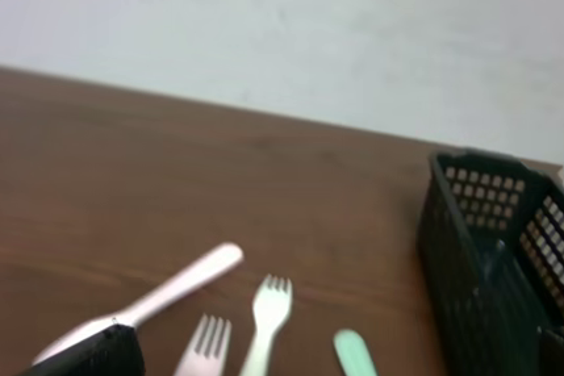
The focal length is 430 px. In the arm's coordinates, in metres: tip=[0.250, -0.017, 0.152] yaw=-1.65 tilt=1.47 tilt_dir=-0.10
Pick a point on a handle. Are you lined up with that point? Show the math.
Handle: at (224, 257)
Going straight down, the gripper lands: below the picture
Offset right in the picture ≈ -0.055 m
Offset up in the picture ≈ 0.203 m
Picture right, in the arm's axes = (cos(yaw), sin(yaw)) = (cos(-1.65), sin(-1.65)) = (-0.079, -0.997)
Picture up, in the arm's axes = (-sin(yaw), cos(yaw)) = (0.997, -0.079)
Move = offset right * picture right + offset up * picture up = -0.055 * (-0.079, -0.997) + 0.203 * (0.997, -0.079) = (0.207, 0.039) m
Goal = tip + move = (0.250, -0.017) + (0.207, 0.039) = (0.457, 0.022) m
Distance to move = sqrt(0.207^2 + 0.039^2) = 0.211 m
Lined up (within 0.02 m)? 0.211 >= 0.02, so no
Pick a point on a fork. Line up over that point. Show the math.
Fork: at (197, 374)
Going straight down, the gripper lands: below the picture
Offset right in the picture ≈ -0.048 m
Offset up in the picture ≈ 0.099 m
Picture right, in the arm's axes = (cos(yaw), sin(yaw)) = (cos(-1.65), sin(-1.65)) = (-0.079, -0.997)
Picture up, in the arm's axes = (-sin(yaw), cos(yaw)) = (0.997, -0.079)
Move = offset right * picture right + offset up * picture up = -0.048 * (-0.079, -0.997) + 0.099 * (0.997, -0.079) = (0.102, 0.040) m
Goal = tip + move = (0.250, -0.017) + (0.102, 0.040) = (0.352, 0.023) m
Distance to move = sqrt(0.102^2 + 0.040^2) = 0.110 m
Lined up before moving (within 0.02 m)? 0.110 >= 0.02, so no
